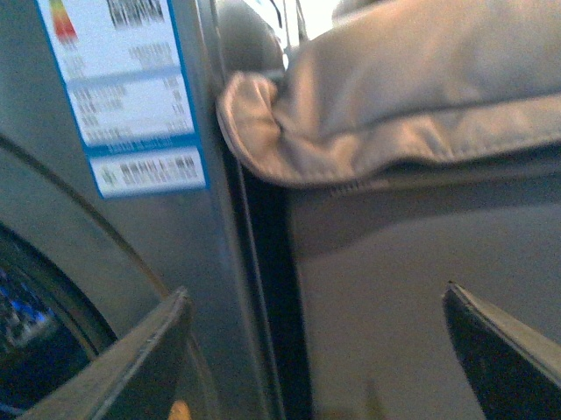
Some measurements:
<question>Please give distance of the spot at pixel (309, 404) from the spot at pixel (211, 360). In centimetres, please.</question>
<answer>They're about 10.8cm apart.</answer>
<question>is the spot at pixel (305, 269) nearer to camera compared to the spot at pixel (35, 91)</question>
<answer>No</answer>
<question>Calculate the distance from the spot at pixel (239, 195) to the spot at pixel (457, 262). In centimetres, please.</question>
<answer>Around 14.6cm.</answer>
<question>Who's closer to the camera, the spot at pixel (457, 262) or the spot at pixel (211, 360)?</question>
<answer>The spot at pixel (457, 262), by the look of it.</answer>
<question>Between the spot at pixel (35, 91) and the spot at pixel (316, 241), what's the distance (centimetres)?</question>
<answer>Best guess: 18.5cm.</answer>
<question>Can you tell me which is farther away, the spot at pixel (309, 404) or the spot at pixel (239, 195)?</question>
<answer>It would be the spot at pixel (309, 404).</answer>
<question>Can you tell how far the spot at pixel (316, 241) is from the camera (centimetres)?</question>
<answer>23.5cm, roughly.</answer>
